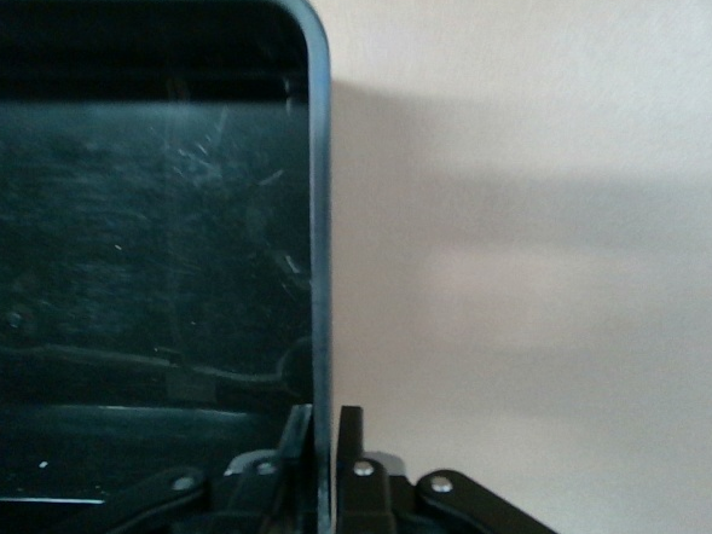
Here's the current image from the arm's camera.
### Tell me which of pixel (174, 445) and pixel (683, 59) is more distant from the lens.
Pixel (174, 445)

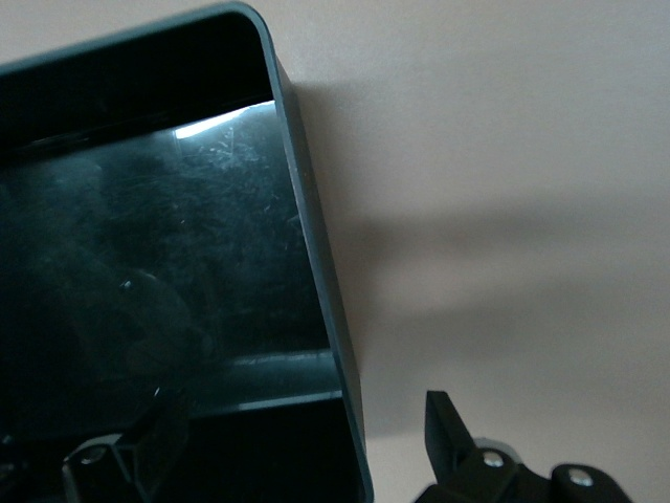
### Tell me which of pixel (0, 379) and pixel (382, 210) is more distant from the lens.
Pixel (0, 379)

